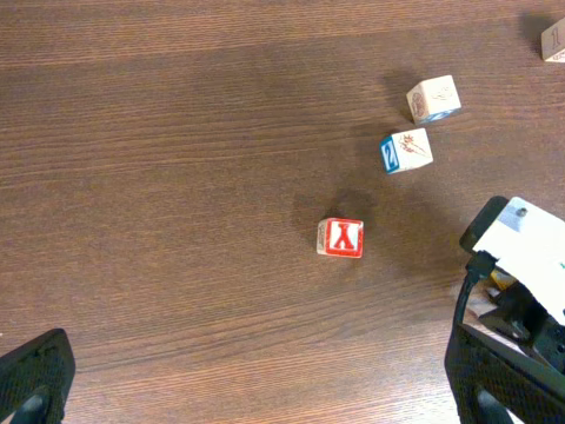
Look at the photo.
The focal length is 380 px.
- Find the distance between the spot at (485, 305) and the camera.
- 35.8 centimetres
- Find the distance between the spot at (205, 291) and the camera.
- 32.7 centimetres
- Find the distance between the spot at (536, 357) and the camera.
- 25.4 centimetres
